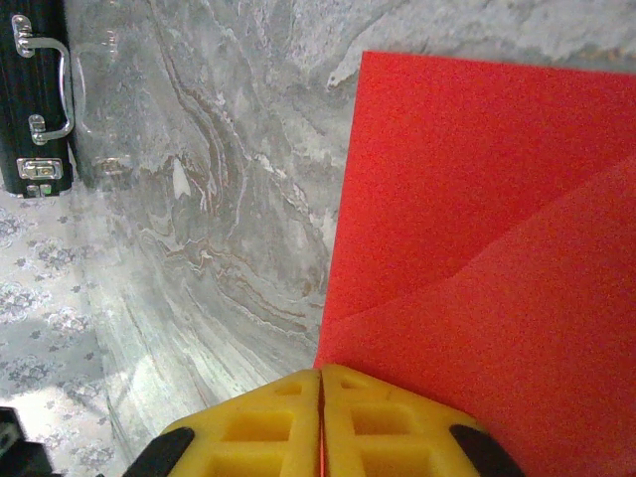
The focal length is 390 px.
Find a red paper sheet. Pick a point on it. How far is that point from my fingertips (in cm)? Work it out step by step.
Where the fingertips would meet: at (323, 385), depth ≈ 9.3 cm
Red paper sheet: at (482, 292), depth ≈ 6.1 cm
Ahead = object depth − fingertip depth = 6.1 − 9.3 = -3.2 cm
Right of the fingertips ≈ 2.5 cm
Down from the fingertips ≈ -2.7 cm
Straight-line distance = √(ahead² + right² + down²) = √((-3.2)² + 2.5² + (-2.7)²) = 4.9 cm
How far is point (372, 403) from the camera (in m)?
0.07
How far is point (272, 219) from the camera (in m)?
0.11
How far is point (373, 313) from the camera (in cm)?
8.1
